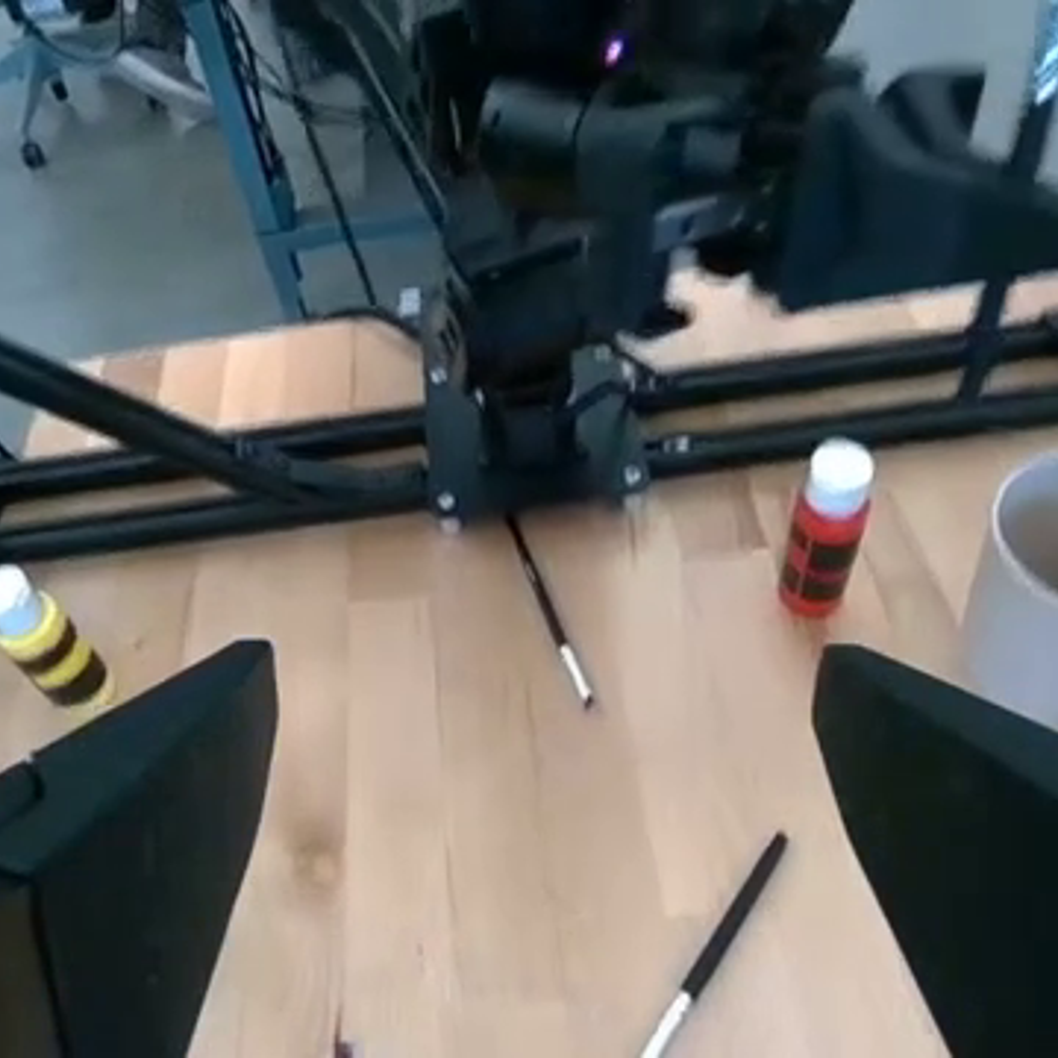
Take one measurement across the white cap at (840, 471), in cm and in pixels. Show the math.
True size ≈ 3.5 cm
Endpoints: (831, 517), (846, 442)
Size in the image = √((846 − 831)² + (517 − 442)²) = 76 px
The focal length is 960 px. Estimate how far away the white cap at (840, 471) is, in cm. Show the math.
Distance = focal length × true size / size in the image = 960 × 3.5 / 76 = 44.2 cm
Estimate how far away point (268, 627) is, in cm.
53.8
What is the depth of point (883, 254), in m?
0.259
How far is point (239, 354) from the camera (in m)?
0.692
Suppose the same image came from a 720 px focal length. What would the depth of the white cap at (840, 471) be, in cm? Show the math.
Distance = focal length × true size / size in the image = 720 × 3.5 / 76 = 33.2 cm
